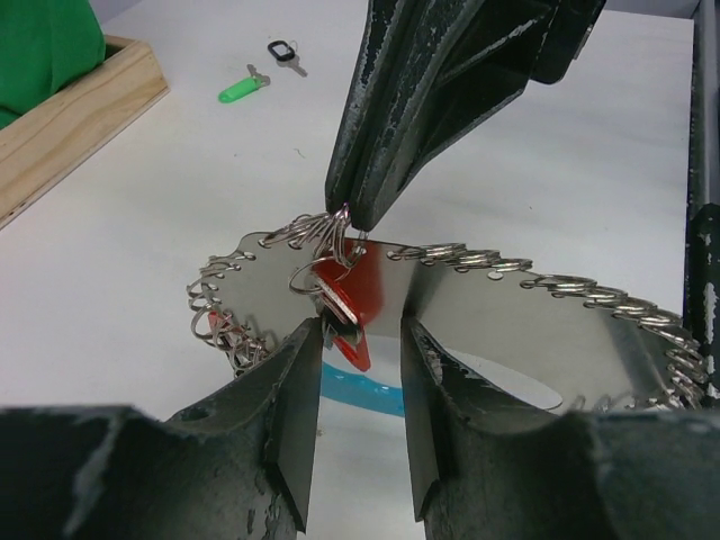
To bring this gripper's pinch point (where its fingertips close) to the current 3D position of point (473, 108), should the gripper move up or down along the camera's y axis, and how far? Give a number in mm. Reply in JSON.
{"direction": "up", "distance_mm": 67}

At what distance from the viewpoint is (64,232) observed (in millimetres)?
346

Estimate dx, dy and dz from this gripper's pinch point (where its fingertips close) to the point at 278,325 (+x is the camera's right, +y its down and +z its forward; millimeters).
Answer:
(-28, 0, 2)

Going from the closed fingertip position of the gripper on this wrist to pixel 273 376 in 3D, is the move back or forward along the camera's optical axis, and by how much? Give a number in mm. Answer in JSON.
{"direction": "back", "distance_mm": 56}

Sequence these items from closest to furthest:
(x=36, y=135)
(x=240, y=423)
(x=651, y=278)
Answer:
(x=240, y=423) < (x=651, y=278) < (x=36, y=135)

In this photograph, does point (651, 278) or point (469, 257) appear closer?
point (469, 257)

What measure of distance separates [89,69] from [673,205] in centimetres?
49.6

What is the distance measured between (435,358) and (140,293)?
0.266m

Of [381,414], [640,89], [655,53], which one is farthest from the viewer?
[655,53]

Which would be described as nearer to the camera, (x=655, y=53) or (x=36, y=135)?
(x=36, y=135)

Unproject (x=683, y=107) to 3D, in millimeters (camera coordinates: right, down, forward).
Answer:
(291, -149, 399)

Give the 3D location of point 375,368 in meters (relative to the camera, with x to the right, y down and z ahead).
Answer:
(0.005, 0.059, 0.261)

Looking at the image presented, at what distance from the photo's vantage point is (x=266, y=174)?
1.228ft

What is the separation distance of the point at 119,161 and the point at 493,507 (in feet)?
1.449

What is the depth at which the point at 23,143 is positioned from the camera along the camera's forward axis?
13.72 inches

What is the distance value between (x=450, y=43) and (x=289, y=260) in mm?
69

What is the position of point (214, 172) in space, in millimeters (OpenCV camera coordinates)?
(-132, -84, 380)

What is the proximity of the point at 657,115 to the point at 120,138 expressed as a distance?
1.646ft

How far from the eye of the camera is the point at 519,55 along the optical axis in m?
0.131

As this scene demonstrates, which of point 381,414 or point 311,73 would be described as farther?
point 311,73

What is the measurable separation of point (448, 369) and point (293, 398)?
0.115ft

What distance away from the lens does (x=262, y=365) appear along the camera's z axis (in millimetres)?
101

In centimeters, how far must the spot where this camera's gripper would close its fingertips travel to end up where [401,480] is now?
11.7

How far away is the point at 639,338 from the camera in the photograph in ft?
0.443

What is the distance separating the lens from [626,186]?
0.342m

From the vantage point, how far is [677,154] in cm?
36.1

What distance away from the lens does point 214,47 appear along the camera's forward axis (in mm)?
521
